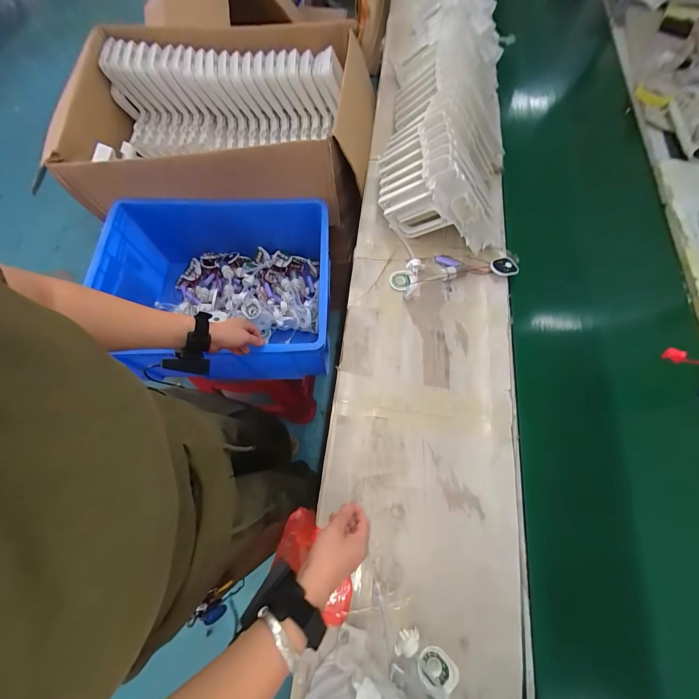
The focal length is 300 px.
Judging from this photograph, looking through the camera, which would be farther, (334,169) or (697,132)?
(697,132)

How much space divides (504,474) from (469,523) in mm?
105

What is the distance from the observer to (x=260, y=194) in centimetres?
72.0

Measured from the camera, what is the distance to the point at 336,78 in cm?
79.7

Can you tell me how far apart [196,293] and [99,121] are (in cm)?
56.0

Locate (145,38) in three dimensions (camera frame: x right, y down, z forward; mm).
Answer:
(-523, -797, 759)

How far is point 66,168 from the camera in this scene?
676 mm

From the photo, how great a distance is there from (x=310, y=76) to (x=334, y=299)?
67.5cm

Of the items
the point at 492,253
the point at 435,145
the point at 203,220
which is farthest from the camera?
the point at 203,220

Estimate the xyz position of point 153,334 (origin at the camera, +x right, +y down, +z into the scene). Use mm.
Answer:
(-288, -22, 435)

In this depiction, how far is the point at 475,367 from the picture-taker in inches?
23.73

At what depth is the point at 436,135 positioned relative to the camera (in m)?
0.61

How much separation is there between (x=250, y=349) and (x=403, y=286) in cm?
34.9

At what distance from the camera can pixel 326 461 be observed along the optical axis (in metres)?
0.54

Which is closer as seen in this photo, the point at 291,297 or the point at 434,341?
the point at 434,341

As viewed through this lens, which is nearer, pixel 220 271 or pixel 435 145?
pixel 435 145

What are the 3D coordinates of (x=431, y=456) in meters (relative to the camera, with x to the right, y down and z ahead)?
(0.149, 0.194, 0.538)

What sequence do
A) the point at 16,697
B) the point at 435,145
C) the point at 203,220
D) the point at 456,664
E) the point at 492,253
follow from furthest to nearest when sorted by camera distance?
the point at 203,220 > the point at 492,253 > the point at 435,145 > the point at 456,664 > the point at 16,697

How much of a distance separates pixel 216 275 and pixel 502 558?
0.91m

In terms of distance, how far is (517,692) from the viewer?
42.9 centimetres

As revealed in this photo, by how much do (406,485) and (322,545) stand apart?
0.712 ft

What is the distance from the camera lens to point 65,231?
159.6 cm

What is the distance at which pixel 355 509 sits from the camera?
0.41 meters
